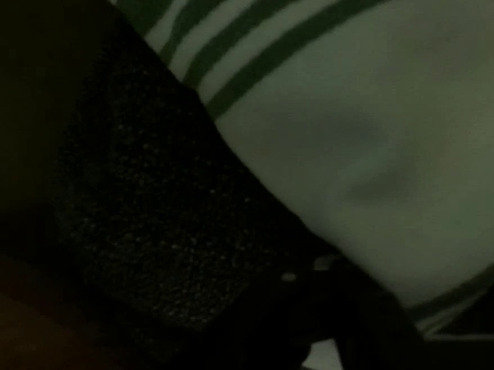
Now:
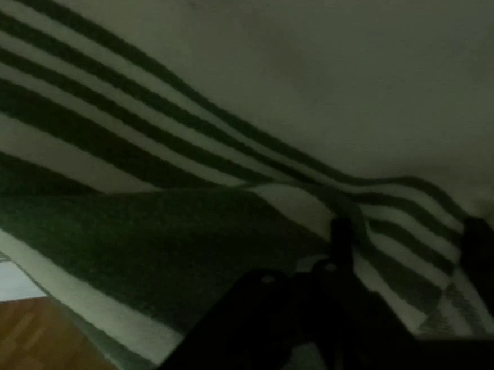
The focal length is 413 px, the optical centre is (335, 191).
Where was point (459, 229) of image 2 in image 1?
moved
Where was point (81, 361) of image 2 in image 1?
out of view
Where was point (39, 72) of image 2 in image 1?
out of view
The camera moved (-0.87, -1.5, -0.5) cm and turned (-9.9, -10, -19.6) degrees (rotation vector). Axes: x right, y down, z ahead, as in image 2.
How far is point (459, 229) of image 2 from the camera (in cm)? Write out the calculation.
Same point in image 1: it moved, so can't triangulate
Depth ≈ 15.5 cm
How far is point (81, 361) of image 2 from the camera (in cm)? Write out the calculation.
Same point in image 1: out of view, so can't triangulate
Depth ≈ 34.0 cm
